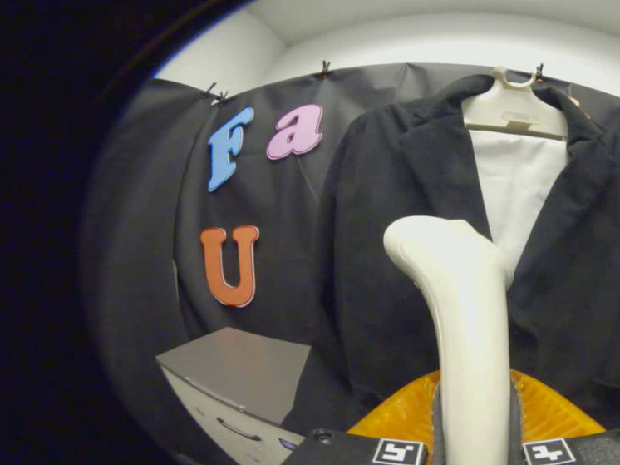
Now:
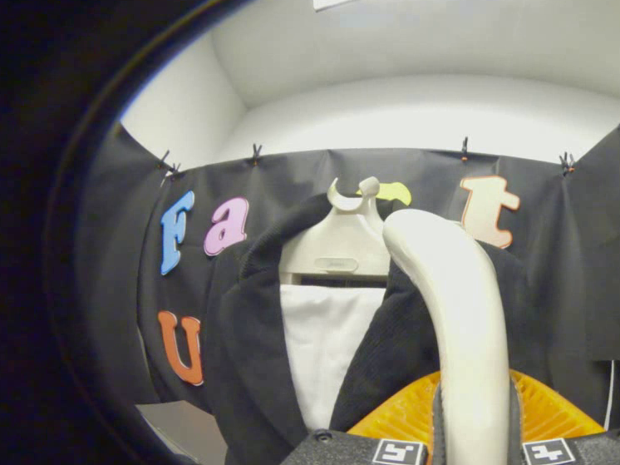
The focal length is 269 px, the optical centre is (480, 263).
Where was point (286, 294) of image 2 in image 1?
[476, 135]
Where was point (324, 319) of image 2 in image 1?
[514, 156]
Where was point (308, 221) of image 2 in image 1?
[474, 91]
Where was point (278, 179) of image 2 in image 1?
[353, 87]
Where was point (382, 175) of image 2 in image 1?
hidden
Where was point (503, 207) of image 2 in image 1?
hidden
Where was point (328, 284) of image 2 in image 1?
[511, 132]
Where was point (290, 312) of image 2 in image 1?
[482, 149]
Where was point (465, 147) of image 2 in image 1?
[539, 71]
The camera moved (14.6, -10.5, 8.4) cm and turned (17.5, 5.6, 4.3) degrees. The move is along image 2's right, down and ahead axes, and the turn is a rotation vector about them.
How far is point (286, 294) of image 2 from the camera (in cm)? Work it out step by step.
In image 1: (476, 135)
Lens distortion: too large to triangulate
Depth ≈ 20.5 cm
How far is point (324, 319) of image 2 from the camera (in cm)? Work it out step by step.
In image 1: (514, 156)
Lens distortion: too large to triangulate
Depth ≈ 20.3 cm
